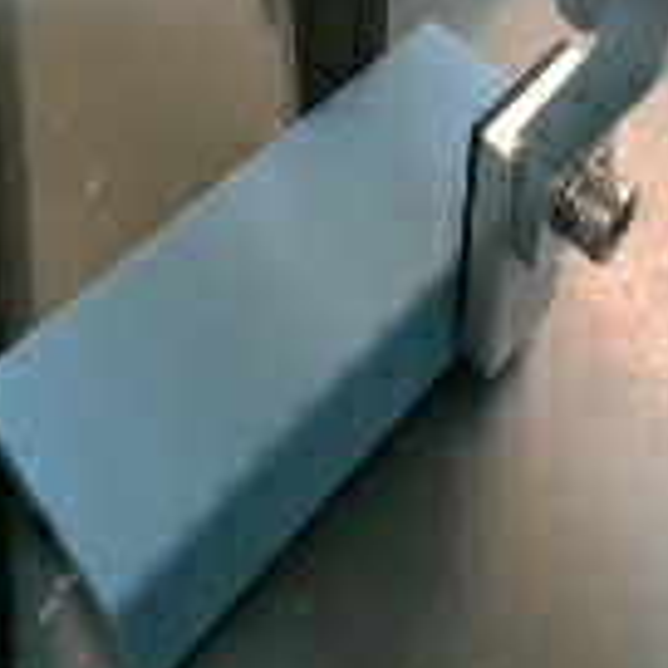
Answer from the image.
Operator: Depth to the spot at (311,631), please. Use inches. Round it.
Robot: That's 5 in.
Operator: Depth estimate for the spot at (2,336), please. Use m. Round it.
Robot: 0.15 m or so.
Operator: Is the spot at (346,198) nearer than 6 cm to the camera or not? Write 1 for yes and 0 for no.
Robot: 0
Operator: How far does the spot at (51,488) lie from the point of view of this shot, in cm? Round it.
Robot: Approximately 10 cm.
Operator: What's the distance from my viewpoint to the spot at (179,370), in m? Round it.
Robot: That's 0.11 m.
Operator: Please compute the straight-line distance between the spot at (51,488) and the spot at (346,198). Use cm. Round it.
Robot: It comes to 6 cm.
